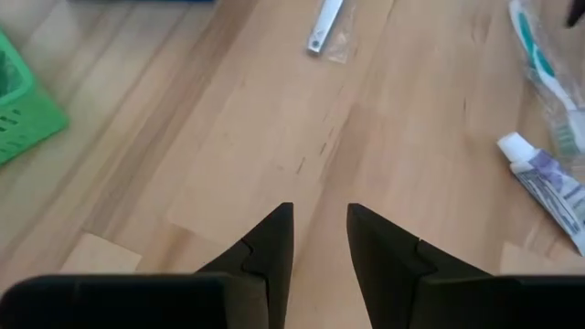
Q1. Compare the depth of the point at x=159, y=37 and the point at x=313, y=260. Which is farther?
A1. the point at x=159, y=37

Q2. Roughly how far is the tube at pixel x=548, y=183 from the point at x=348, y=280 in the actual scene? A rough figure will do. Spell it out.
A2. one hundred fifty-nine millimetres

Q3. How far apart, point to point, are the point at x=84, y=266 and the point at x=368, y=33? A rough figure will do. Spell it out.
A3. two hundred seventy-six millimetres

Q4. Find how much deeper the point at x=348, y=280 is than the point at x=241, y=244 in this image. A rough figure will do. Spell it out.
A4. one hundred twenty-two millimetres

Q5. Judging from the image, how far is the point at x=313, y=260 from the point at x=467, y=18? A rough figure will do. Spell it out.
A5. two hundred sixty millimetres

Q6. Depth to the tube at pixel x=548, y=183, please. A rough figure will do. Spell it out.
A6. two hundred nine millimetres

